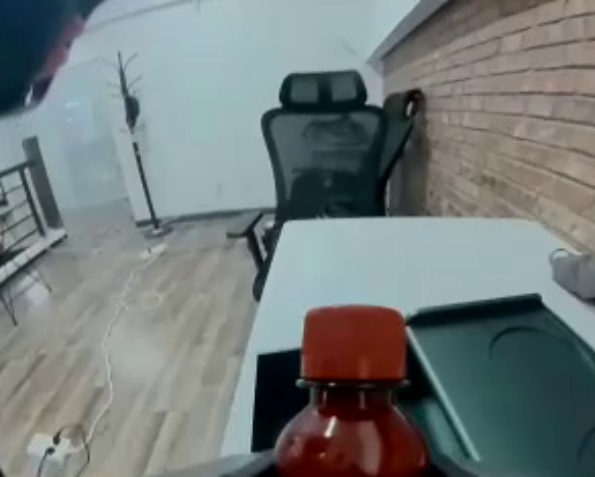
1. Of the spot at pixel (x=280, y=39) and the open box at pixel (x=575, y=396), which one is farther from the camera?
spot at pixel (x=280, y=39)
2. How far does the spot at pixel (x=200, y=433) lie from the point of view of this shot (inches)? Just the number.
40.1
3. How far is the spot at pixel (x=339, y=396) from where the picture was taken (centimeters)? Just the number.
8.8
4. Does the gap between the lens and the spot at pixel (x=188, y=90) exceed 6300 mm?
No
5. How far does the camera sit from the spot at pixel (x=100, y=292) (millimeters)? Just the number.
2175
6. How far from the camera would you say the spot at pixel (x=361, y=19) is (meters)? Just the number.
2.535
